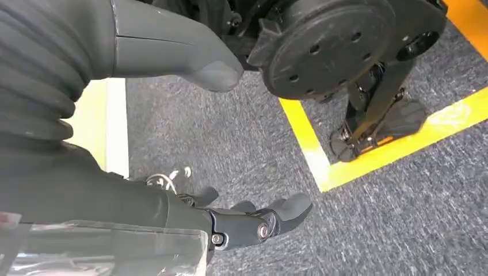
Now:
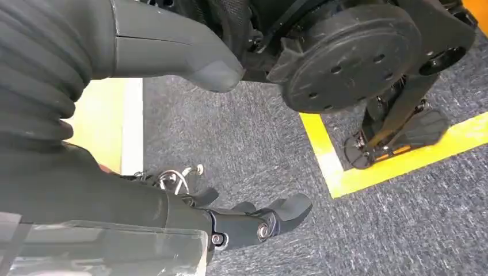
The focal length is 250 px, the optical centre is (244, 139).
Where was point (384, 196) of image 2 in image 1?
[371, 187]
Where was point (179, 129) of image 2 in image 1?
[164, 133]
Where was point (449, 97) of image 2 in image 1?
[426, 87]
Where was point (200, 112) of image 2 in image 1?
[185, 114]
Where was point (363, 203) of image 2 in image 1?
[351, 195]
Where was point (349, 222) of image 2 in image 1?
[338, 215]
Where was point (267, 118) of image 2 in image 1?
[253, 117]
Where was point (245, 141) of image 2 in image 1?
[232, 141]
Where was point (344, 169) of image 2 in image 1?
[331, 163]
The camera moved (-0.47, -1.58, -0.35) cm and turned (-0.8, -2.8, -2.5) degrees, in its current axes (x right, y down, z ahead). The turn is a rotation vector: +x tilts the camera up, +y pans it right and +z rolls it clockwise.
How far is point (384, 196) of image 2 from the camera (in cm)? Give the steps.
Match in image 1: (371, 187)
Lens distortion: small
Corrected for the turn = (371, 187) rotated by (0.8, 2.8, 2.5) degrees = (384, 190)
Disparity in y = 190 - 196 = -6 px, too small to triangulate
Depth ≈ 62.5 cm
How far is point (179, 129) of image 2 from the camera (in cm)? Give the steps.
Match in image 1: (164, 133)
Lens distortion: small
Corrected for the turn = (164, 133) rotated by (0.8, 2.8, 2.5) degrees = (178, 126)
Disparity in y = 126 - 129 = -3 px, too small to triangulate
Depth ≈ 126.3 cm
